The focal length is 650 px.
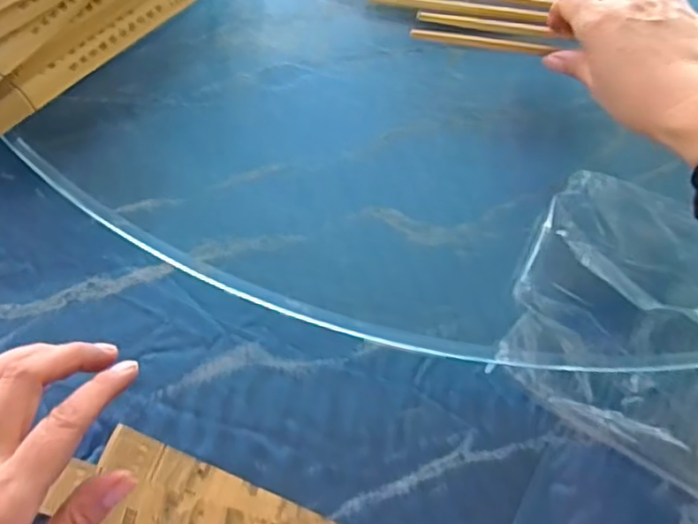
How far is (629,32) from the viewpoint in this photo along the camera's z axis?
1.332 ft

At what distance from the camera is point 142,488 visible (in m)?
0.342

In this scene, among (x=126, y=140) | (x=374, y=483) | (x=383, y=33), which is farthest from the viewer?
(x=383, y=33)

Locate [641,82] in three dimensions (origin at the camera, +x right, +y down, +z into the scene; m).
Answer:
(0.155, -0.100, 0.387)

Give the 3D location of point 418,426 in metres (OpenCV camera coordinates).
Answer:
(0.036, 0.093, 0.394)

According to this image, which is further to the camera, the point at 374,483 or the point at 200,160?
the point at 200,160

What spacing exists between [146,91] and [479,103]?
0.240 m

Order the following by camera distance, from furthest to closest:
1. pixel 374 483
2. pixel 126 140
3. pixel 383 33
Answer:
pixel 383 33, pixel 126 140, pixel 374 483

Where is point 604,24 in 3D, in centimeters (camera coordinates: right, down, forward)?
(14.8, -14.3, 41.4)

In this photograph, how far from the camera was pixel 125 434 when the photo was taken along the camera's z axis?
1.156 feet

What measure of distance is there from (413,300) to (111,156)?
218mm

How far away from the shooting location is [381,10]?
49.0 centimetres

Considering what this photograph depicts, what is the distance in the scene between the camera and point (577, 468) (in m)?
0.399

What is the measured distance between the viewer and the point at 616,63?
39.9 centimetres

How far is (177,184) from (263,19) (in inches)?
5.91

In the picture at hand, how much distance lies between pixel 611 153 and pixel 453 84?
0.382 ft

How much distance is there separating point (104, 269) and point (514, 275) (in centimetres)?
26.1

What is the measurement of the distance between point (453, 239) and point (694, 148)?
0.460ft

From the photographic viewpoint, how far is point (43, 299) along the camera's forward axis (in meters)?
0.381

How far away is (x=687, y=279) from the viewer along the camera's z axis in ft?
1.498

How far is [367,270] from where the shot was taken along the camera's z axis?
0.418m

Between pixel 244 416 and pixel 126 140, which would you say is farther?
pixel 126 140

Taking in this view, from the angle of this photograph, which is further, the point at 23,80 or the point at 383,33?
the point at 383,33
